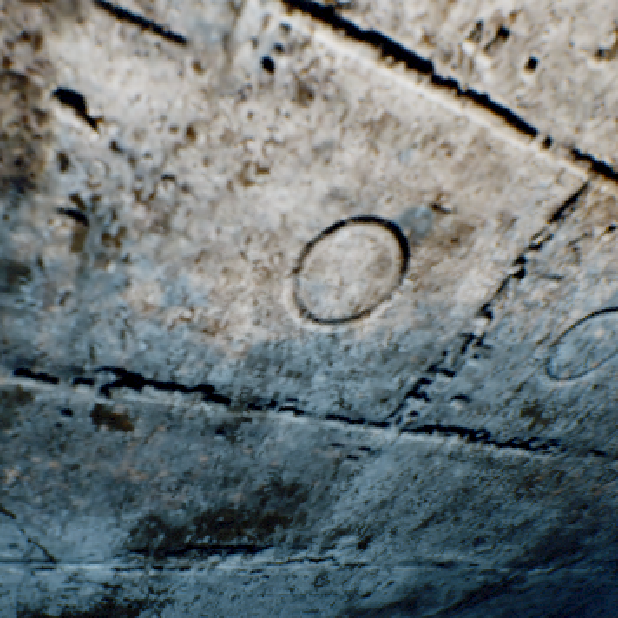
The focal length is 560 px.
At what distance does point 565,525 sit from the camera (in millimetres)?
1081

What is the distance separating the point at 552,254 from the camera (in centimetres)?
62

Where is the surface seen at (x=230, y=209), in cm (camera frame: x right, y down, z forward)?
(-7, -8, 46)

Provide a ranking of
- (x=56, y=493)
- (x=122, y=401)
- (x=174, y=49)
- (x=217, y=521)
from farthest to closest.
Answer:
(x=217, y=521) → (x=56, y=493) → (x=122, y=401) → (x=174, y=49)

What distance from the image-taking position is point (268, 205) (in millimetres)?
470

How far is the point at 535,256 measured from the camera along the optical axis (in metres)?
0.61

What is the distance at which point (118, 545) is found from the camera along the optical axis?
26.4 inches

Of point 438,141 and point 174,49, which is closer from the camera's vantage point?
point 174,49

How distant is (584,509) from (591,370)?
1.41 ft

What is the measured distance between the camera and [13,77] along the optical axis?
0.35 metres

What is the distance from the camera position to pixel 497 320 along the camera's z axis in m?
0.65

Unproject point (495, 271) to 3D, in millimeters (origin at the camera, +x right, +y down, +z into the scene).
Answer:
(183, -31, 606)

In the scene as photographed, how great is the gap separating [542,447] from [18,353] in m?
0.74

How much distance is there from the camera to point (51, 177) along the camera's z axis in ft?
1.29

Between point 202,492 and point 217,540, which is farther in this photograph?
point 217,540

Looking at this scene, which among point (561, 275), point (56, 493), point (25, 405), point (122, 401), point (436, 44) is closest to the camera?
point (436, 44)

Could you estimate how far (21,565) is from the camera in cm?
63

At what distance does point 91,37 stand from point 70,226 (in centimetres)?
13

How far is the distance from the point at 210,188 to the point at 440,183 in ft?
0.66

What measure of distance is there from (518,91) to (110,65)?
31cm

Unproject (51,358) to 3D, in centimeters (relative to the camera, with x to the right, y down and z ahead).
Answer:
(-23, 4, 48)

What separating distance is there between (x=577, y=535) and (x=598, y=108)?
2.99 ft

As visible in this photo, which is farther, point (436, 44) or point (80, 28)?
point (436, 44)
